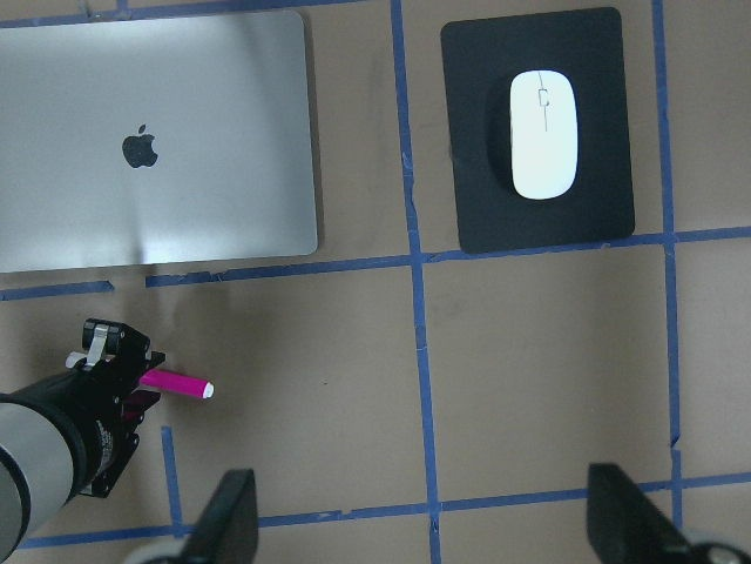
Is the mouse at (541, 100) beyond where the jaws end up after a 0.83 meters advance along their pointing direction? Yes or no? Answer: No
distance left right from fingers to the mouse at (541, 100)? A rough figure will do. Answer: 13 centimeters right
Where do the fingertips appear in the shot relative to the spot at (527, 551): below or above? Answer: Above
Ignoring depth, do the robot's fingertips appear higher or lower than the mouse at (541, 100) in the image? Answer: Lower
